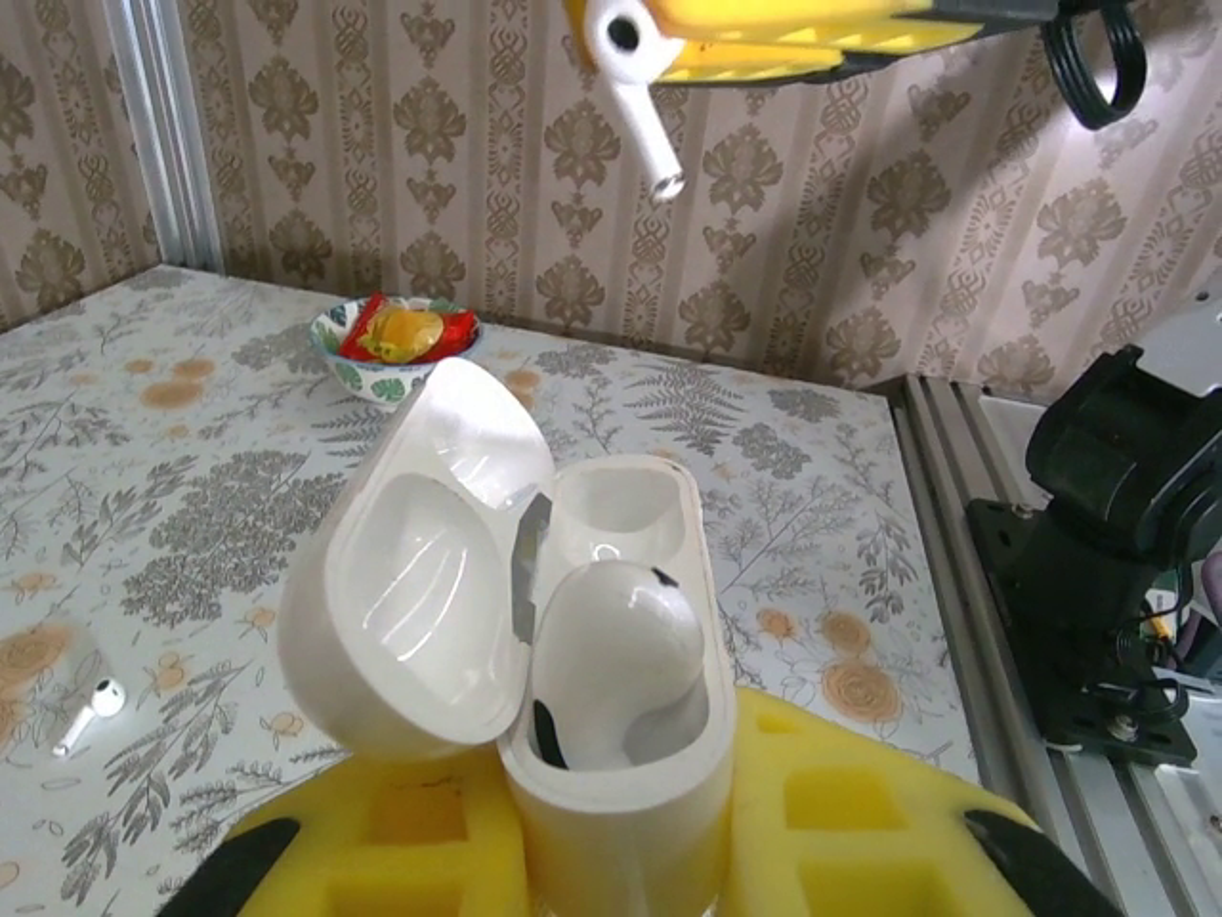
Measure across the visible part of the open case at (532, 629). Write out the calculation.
True span ≈ 4.1 cm
Edges: (338, 498), (730, 763)
Span in pixels = √((730 - 338)² + (763 - 498)²) = 473 px
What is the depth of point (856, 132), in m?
0.602
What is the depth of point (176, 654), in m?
0.345
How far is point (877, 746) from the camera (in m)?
0.073
